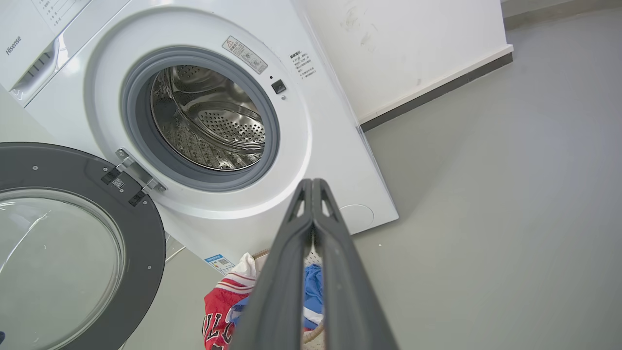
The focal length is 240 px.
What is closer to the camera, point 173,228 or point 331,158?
point 331,158

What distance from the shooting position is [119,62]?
1.473ft

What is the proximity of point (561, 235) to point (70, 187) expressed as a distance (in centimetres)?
98.9

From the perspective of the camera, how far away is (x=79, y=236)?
1.542 ft

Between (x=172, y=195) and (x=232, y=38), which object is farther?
(x=172, y=195)

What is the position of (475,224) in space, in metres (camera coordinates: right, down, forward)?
(0.402, 0.122, 0.568)

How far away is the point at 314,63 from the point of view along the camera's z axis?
0.425 metres

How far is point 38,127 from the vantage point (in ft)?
1.662

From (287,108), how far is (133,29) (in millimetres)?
303

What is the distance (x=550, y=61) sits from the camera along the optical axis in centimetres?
83.7

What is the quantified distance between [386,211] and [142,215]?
605mm

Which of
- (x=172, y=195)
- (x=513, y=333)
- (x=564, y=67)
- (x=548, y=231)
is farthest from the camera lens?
(x=564, y=67)

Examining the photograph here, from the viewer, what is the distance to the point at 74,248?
18.17 inches

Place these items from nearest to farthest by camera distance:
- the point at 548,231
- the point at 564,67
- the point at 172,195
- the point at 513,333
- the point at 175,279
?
the point at 513,333 < the point at 548,231 < the point at 172,195 < the point at 564,67 < the point at 175,279

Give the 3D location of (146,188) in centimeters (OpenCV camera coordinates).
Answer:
(-40.4, 3.7, 59.6)

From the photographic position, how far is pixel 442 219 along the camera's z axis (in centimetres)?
62.2

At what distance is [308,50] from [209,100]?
0.578 metres

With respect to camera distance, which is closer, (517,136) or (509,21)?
(517,136)

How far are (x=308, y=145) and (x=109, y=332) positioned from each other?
577 mm

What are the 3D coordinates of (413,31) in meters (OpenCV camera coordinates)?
(0.402, -0.540, 0.903)

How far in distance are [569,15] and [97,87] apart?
1739mm

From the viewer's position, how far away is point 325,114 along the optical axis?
0.480 meters

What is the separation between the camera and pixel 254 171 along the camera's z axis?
585mm
